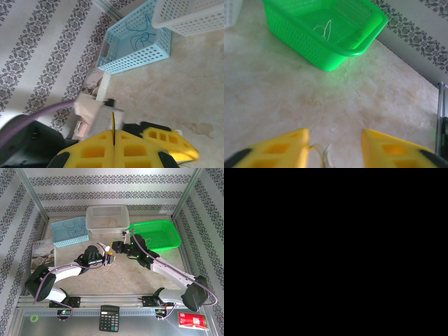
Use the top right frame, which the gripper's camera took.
Operator: Distance, please: fingertips to the pale curl @ (x=326, y=156). Use metres. Digits only.
Robot: 0.147
